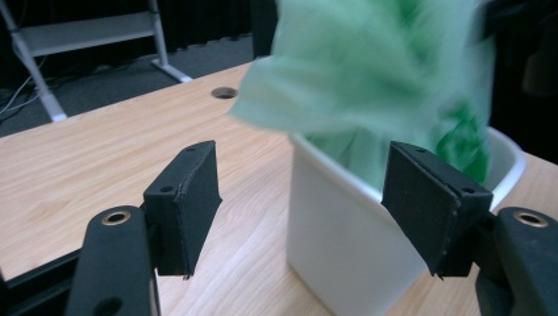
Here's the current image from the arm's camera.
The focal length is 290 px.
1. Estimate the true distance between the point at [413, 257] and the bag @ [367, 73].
10.8 cm
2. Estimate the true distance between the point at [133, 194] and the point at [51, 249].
9.0 cm
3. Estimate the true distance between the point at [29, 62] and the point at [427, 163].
209.5 cm
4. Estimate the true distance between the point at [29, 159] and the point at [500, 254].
48.1 cm
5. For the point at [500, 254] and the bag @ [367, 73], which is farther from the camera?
the bag @ [367, 73]
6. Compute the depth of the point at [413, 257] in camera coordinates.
16.5 cm
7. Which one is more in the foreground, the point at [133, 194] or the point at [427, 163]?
the point at [427, 163]
